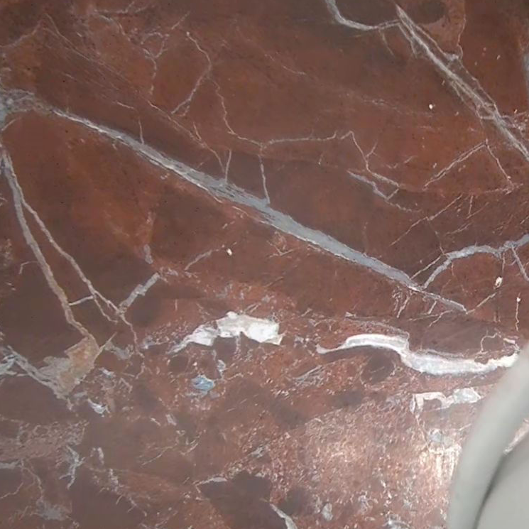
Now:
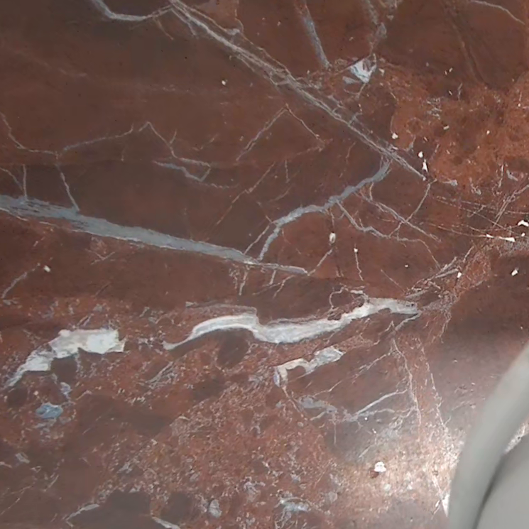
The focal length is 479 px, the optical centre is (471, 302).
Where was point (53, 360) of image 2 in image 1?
[216, 337]
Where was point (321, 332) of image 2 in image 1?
[465, 372]
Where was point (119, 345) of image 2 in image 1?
[277, 338]
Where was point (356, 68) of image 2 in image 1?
out of view
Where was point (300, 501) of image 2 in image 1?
[406, 527]
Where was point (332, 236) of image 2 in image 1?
[499, 281]
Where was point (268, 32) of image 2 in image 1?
[486, 63]
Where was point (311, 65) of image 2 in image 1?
[520, 105]
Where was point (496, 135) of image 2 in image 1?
out of view
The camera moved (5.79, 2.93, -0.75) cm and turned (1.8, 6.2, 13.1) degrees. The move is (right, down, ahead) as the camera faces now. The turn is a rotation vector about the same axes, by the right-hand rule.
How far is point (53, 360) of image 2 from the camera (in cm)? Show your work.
Same point in image 1: (216, 337)
Lens distortion: small
Without the rotation = (216, 337) rotated by (-1.8, -6.2, -13.1) degrees = (162, 422)
Disparity in x = 162 - 53 = 109 px
Pixels from centre = 162 - 471 = -309 px
Depth = (focal length * move right - pixels from centre * move ahead) / disparity = (479 * 5.79 - (-309) * (-0.75)) / 109 = (2773.41 - 231.75) / 109 = 2541.66 / 109 = 23.3 cm
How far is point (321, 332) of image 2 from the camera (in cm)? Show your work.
Same point in image 1: (465, 372)
Lens distortion: small
Without the rotation = (465, 372) rotated by (-1.8, -6.2, -13.1) degrees = (431, 393)
Disparity in x = 431 - 321 = 110 px
Pixels from centre = 431 - 471 = -40 px
Depth = (focal length * move right - pixels from centre * move ahead) / disparity = (479 * 5.79 - (-40) * (-0.75)) / 110 = (2773.41 - 30) / 110 = 2743.41 / 110 = 24.9 cm
